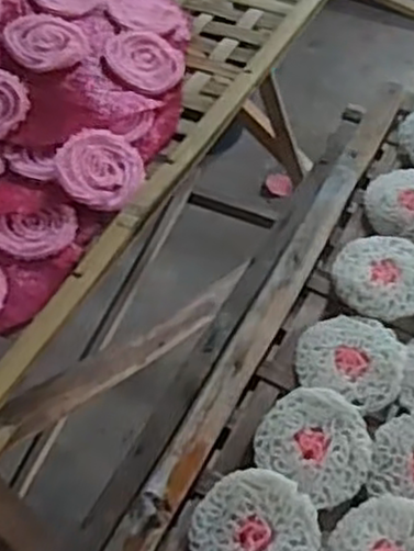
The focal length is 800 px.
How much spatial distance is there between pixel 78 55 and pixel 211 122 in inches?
5.49

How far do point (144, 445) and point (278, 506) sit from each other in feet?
0.368

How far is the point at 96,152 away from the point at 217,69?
0.552 ft

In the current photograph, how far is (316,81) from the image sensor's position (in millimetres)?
2017

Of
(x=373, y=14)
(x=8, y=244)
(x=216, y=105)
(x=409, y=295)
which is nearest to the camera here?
(x=409, y=295)

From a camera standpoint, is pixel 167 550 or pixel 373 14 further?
pixel 373 14

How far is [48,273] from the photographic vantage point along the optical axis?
25.97 inches

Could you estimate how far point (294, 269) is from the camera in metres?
0.628

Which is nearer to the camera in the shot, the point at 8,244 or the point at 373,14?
the point at 8,244

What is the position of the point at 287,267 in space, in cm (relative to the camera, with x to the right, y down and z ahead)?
(6.3, -0.7, 63.0)

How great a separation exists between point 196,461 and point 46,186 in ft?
0.902

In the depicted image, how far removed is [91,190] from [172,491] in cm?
27.1

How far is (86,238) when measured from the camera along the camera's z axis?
67.8 cm

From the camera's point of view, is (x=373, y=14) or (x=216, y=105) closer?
(x=216, y=105)

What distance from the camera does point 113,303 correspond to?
1.460 m

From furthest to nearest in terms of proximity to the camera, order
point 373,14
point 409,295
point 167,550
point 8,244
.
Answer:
point 373,14, point 8,244, point 409,295, point 167,550

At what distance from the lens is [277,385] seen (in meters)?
0.587

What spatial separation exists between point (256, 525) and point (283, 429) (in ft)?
0.209

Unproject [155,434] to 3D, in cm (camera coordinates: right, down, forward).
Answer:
(-3.6, 11.2, 59.4)

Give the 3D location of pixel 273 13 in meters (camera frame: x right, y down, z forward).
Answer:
(0.071, -0.281, 0.838)

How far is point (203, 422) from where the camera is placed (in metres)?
0.563

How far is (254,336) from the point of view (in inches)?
23.49

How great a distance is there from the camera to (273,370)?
59.2 cm
